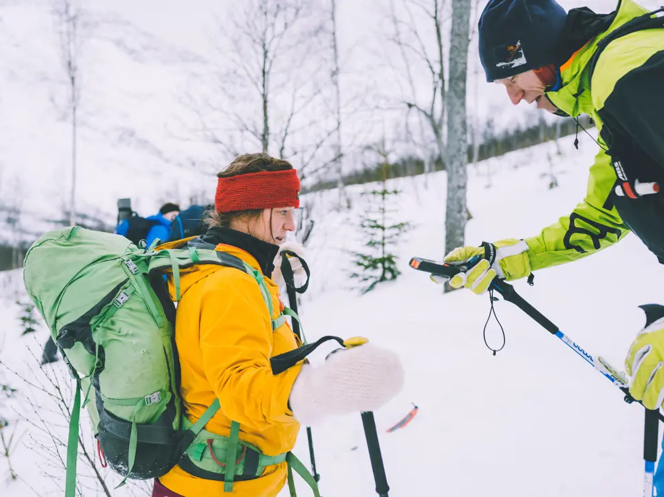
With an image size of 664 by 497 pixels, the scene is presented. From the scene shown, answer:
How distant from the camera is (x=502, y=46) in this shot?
173 cm

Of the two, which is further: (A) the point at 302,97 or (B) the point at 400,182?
(B) the point at 400,182

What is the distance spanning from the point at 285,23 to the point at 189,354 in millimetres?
9260

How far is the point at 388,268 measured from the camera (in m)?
9.98

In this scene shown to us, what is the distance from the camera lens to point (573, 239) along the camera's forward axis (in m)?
2.13

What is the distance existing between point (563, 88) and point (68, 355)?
80.9 inches

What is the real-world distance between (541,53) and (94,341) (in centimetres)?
194

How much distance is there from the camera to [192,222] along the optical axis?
14.6ft

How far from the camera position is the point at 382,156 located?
36.3 ft

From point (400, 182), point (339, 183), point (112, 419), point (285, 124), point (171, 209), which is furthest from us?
point (400, 182)

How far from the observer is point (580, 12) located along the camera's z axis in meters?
1.58

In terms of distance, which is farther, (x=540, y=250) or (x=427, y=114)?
(x=427, y=114)

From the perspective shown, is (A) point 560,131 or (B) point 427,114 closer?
(B) point 427,114

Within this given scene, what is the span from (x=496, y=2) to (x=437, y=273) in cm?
128

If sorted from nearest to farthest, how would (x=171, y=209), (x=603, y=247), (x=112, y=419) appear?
(x=112, y=419)
(x=603, y=247)
(x=171, y=209)

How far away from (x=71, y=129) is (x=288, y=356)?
43873 millimetres

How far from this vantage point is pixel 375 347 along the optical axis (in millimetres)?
1095

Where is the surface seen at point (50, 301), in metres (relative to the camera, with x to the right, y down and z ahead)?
(-0.94, 0.18, 1.38)

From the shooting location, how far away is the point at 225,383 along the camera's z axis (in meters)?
1.20

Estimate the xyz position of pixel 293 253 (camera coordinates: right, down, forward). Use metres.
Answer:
(-0.22, 0.03, 2.36)

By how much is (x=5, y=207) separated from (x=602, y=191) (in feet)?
113

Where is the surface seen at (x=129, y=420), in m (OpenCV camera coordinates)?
(-0.65, 0.56, 1.33)

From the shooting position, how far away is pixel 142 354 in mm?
1317
